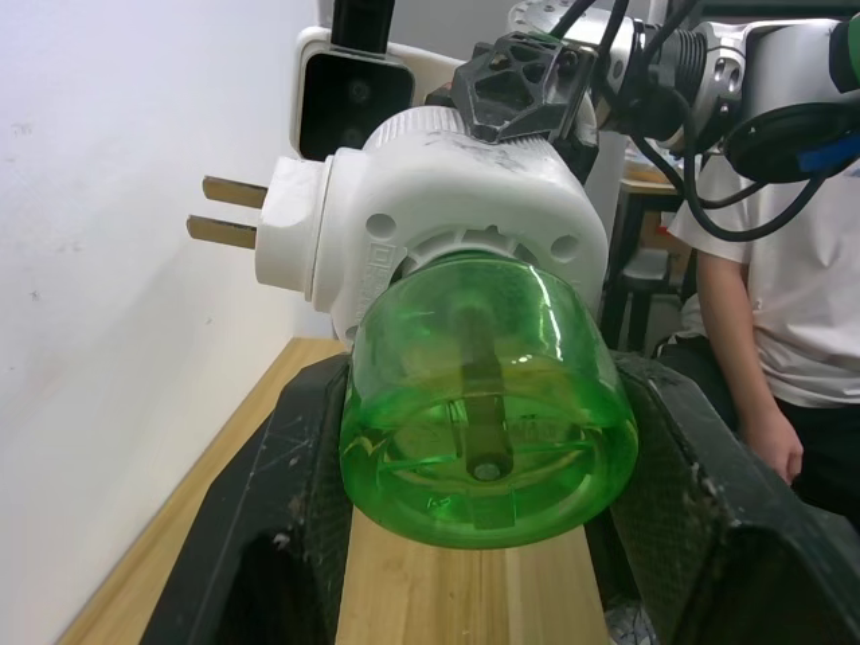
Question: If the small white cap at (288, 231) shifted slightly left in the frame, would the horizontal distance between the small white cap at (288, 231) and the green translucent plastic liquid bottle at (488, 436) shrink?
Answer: No.

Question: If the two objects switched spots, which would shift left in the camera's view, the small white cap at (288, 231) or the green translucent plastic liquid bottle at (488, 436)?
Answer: The green translucent plastic liquid bottle.

